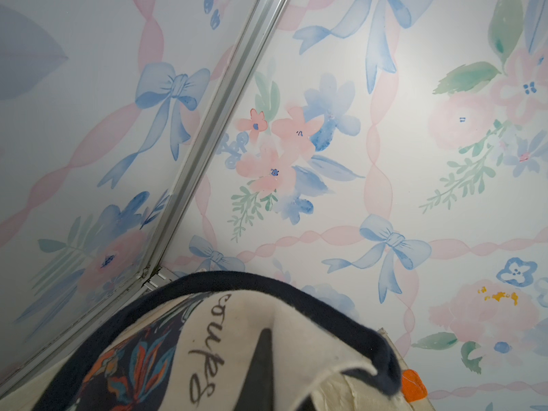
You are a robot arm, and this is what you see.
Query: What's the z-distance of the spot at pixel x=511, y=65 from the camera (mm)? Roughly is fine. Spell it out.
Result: Three hundred forty-seven millimetres
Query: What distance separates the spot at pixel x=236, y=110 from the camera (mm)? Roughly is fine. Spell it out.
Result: Four hundred twenty-six millimetres
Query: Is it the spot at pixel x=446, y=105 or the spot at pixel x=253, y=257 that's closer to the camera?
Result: The spot at pixel x=446, y=105
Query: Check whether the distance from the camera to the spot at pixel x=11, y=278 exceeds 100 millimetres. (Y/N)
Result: Y
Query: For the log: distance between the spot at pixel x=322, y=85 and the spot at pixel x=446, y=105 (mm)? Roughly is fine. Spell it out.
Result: Two hundred two millimetres
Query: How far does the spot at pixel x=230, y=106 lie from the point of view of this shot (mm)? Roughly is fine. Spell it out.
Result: Four hundred six millimetres
